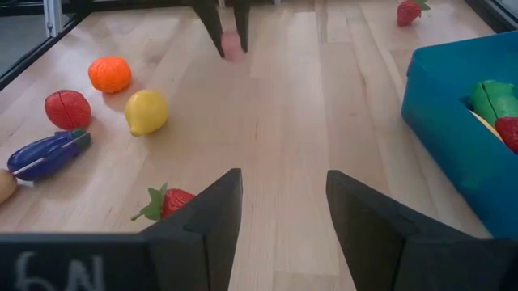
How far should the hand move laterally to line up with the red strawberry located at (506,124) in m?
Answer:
0.190 metres right
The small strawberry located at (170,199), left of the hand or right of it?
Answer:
Left
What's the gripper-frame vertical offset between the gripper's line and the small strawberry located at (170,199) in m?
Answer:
0.061 metres down
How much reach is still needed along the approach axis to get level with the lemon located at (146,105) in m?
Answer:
0.178 metres
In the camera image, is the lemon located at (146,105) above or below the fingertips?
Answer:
Above
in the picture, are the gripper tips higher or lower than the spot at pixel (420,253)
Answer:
Higher
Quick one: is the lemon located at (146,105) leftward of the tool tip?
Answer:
Yes
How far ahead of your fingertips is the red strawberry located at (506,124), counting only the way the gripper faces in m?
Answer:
0.108 metres
